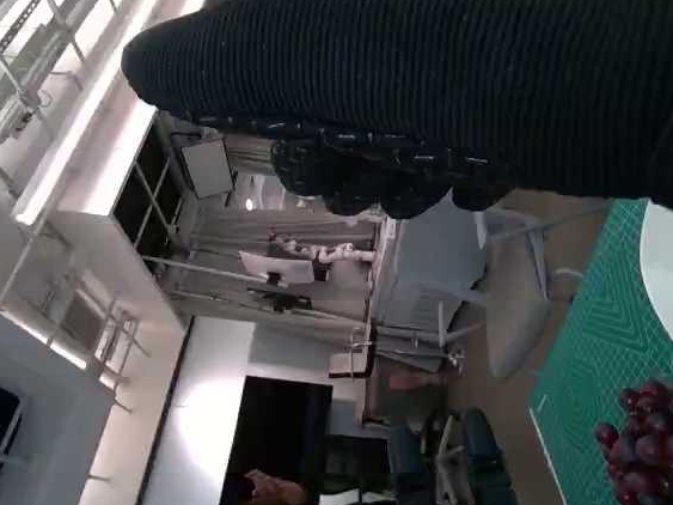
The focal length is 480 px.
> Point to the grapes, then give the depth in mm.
<662, 481>, 338 millimetres
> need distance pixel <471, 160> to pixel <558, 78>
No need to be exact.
around 16 millimetres
